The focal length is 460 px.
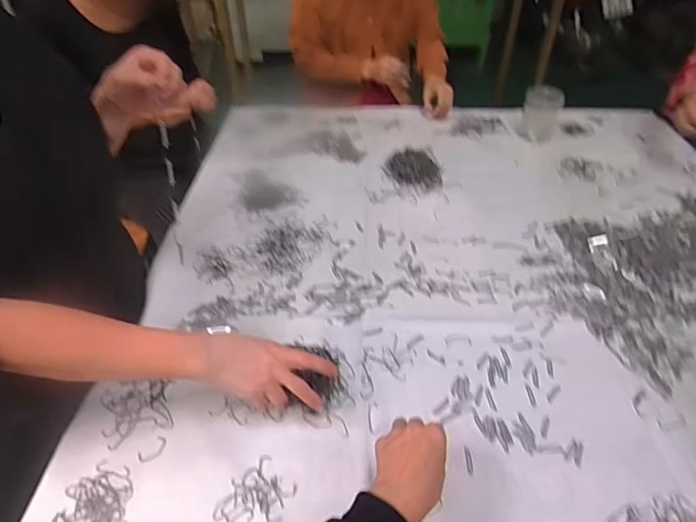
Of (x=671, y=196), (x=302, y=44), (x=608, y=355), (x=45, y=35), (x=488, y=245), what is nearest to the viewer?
(x=608, y=355)

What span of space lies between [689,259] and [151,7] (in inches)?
49.31

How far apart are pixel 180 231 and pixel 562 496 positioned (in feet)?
2.484

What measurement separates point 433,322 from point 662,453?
33.2cm

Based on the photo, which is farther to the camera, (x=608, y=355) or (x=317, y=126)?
(x=317, y=126)

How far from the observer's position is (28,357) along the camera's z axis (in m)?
0.434

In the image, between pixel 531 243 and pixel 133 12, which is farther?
pixel 133 12

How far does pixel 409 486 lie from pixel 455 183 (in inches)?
29.38

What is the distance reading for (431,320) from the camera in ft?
2.390

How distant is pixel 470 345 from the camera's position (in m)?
0.693

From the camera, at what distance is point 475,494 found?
1.747 ft

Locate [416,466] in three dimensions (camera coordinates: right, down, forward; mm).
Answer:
(64, 194, 430)

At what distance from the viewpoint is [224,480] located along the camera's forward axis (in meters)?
0.537

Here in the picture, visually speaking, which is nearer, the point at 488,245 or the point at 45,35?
the point at 488,245

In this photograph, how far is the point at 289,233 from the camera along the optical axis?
89.7cm

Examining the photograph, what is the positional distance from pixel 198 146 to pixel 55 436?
2.545 ft

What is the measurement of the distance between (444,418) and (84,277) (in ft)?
1.619

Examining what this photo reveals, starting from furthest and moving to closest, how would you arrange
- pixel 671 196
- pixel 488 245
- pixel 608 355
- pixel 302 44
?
pixel 302 44, pixel 671 196, pixel 488 245, pixel 608 355

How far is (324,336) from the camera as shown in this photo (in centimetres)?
70.5

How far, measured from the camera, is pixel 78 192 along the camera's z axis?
1.847 ft

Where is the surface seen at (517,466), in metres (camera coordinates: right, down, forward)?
(0.208, 0.251, 0.557)

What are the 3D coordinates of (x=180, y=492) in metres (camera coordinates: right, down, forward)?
(-0.194, 0.268, 0.528)

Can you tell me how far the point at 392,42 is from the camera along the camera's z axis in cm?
138.1
